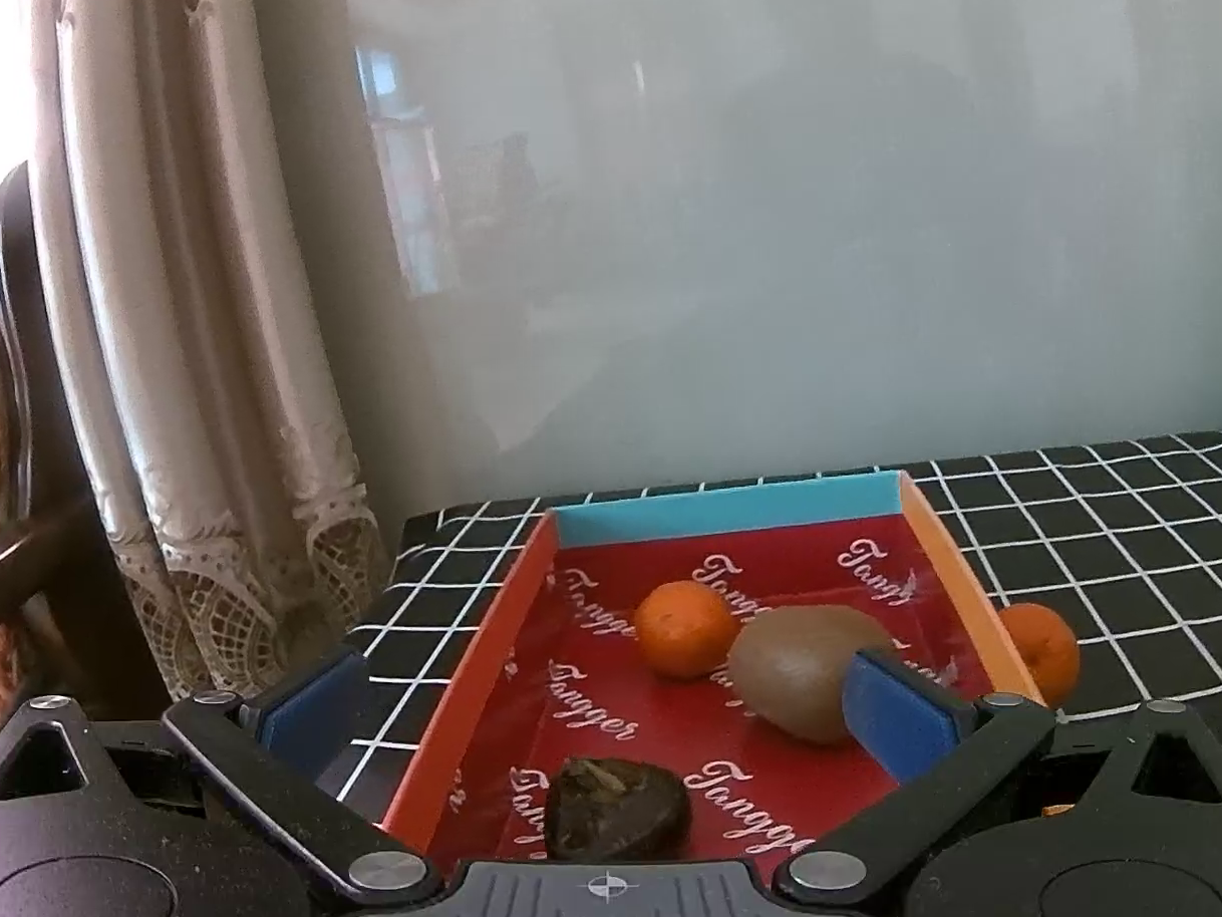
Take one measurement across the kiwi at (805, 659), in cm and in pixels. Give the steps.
Real span ≈ 4.6 cm
Endpoints: (774, 726), (832, 605)
Apparent span = √((832 - 774)² + (726 - 605)²) = 134 px
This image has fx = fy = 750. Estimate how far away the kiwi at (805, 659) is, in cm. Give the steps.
Depth = focal length · real span / apparent span = 750 · 4.6 / 134 = 25.7 cm
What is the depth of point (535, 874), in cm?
6.1
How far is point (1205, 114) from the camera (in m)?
0.368
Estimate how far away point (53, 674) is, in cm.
51.9
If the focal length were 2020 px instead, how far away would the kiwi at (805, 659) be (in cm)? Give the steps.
Depth = focal length · real span / apparent span = 2020 · 4.6 / 134 = 69.3 cm
